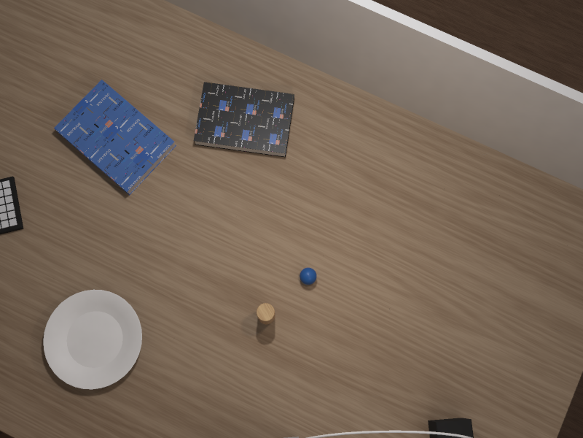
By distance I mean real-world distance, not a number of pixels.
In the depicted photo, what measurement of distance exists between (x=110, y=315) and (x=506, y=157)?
1014 millimetres

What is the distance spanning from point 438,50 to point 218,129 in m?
0.569

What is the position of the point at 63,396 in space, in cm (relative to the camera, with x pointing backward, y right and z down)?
(-172.8, -51.4, 40.1)

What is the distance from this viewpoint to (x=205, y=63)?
1905 mm

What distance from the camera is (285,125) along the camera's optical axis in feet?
6.030

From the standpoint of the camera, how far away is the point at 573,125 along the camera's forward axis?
156.9cm

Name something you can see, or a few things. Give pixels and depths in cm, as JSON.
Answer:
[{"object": "cylinder", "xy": [265, 313], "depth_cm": 168.8}, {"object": "plate", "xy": [92, 339], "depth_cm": 175.2}]

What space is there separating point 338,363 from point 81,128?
2.703 ft

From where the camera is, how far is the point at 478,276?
1792mm

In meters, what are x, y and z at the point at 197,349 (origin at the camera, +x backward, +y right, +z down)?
(-1.752, -0.214, 0.298)

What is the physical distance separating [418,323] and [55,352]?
83.2 centimetres

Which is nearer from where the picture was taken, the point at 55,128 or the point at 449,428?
the point at 449,428

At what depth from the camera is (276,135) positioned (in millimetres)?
1833

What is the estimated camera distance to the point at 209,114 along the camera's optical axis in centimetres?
184.3

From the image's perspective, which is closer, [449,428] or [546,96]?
[546,96]

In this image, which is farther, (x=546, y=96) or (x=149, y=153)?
(x=149, y=153)

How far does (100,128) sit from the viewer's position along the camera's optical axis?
1834 mm

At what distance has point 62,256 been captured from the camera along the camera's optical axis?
1.798m
